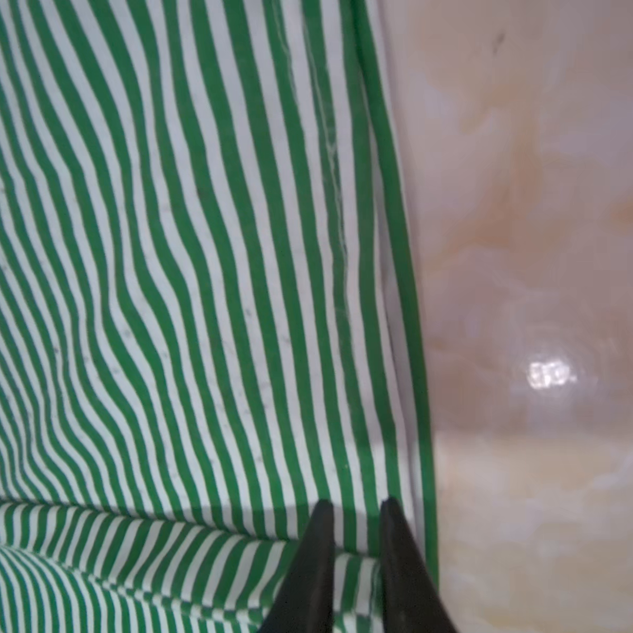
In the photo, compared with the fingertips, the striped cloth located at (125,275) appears higher.
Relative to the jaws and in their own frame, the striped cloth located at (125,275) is 3.0 inches left, 1.8 inches up and 2.1 inches forward.
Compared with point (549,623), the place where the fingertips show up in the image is higher.
